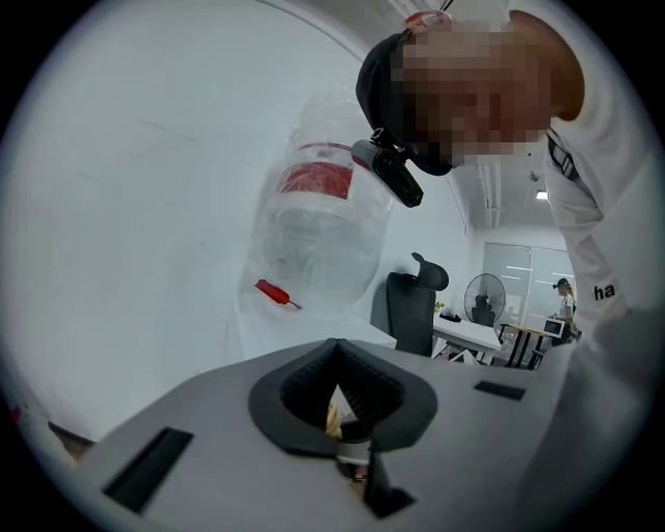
* **the surface at [329, 151] observed depth:** 21.5 centimeters
* **measured distance the surface at [329, 151] to the surface at [276, 265]:** 19.4 centimeters
* **depth at the surface at [237, 258]:** 32.9 centimeters
* **the surface at [236, 272] distance from lens:** 32.9 centimeters
* **Euclidean distance the surface at [334, 127] to the surface at [329, 288]:** 26.7 centimeters
* **lens-to-surface at [334, 127] distance:** 21.3 centimeters
* **the surface at [345, 293] vs the surface at [276, 265] nearer camera:** the surface at [276, 265]
* **the surface at [329, 288] depth (from camera):** 23.5 centimeters
